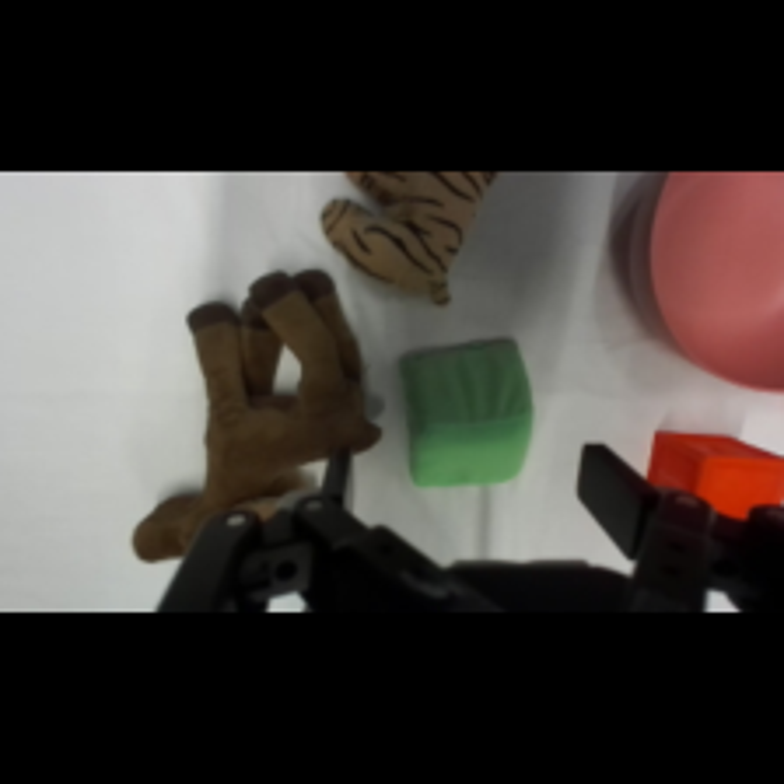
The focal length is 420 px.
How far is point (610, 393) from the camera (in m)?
0.31
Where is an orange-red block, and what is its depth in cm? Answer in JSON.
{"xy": [722, 467], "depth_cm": 27.2}
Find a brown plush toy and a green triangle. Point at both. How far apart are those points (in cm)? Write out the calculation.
Brown plush toy: at (264, 411), depth ≈ 26.9 cm
Green triangle: at (467, 414), depth ≈ 28.1 cm
Difference across the image ≈ 13.1 cm
Depth difference = 28.1 − 26.9 = 1.2 cm
Straight-line distance = √(difference across the image² + depth difference²) = √(13.1² + 1.2²) = 13.2 cm
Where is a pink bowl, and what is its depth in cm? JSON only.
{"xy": [726, 271], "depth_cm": 28.6}
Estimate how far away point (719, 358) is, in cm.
27.1
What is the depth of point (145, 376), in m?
0.31
